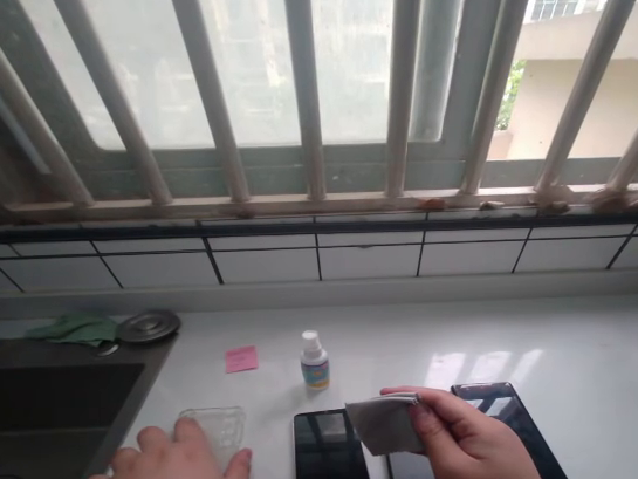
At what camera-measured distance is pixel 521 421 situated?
350mm

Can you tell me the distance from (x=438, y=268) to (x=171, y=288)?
0.41 m

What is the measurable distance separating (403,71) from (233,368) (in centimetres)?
48.8

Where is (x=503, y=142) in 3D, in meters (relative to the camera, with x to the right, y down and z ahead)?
(1.272, -0.868, 2.678)

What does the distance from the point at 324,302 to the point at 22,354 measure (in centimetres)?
43.5

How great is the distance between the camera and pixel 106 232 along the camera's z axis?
20.64 inches

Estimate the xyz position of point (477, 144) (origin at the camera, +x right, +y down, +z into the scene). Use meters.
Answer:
(0.191, -0.149, 0.470)

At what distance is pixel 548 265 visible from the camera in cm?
55.3

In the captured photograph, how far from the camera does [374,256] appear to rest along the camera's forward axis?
54.8 cm

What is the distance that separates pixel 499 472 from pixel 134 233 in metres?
0.52

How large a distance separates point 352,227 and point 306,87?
8.33 inches

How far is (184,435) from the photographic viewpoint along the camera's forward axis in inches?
12.43

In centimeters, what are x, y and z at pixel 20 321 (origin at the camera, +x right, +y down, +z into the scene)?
(-44.7, 16.7, 57.5)

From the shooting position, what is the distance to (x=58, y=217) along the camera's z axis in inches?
20.12

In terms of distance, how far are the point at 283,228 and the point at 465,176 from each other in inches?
10.01

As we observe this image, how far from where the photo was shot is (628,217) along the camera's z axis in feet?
1.66

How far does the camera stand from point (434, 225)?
513 mm

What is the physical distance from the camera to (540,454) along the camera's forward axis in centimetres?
30.8
